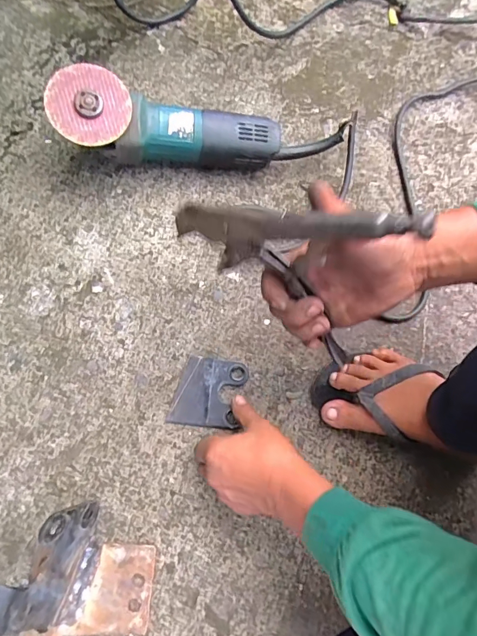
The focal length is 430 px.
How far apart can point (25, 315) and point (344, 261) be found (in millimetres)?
381

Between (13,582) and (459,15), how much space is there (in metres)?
1.030

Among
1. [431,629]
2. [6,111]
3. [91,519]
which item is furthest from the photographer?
[6,111]

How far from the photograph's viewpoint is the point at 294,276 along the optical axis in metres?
0.359

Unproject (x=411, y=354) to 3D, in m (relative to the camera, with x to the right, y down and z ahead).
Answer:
(0.232, 0.049, 0.581)

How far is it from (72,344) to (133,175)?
23.5 centimetres

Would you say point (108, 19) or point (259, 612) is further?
point (108, 19)

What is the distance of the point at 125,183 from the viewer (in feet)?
1.859

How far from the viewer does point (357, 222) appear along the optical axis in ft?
0.930

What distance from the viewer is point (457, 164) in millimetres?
656

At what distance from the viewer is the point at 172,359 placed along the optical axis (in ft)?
1.747

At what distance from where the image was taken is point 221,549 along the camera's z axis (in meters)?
0.498

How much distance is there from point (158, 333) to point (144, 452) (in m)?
0.142

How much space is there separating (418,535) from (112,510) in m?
0.327

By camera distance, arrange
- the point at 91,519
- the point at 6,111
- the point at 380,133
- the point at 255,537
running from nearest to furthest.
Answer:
the point at 91,519 → the point at 255,537 → the point at 6,111 → the point at 380,133

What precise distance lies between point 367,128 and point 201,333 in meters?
0.396

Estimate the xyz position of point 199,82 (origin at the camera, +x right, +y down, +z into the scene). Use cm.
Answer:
(-5.6, -33.5, 61.1)

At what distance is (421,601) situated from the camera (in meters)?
0.294

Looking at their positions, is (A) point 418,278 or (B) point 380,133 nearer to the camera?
(A) point 418,278

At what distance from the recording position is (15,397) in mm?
498

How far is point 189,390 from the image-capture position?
20.41 inches

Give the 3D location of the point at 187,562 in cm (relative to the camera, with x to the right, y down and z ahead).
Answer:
(-5.8, 27.7, 49.0)

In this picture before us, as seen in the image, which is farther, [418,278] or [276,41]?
[276,41]
